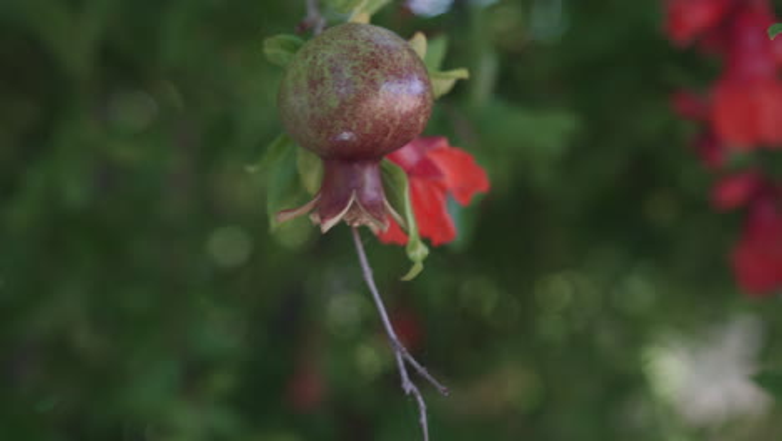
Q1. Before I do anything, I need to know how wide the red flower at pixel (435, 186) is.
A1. 39 millimetres.

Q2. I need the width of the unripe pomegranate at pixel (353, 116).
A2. 44 millimetres.

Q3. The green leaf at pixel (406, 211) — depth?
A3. 451 millimetres.

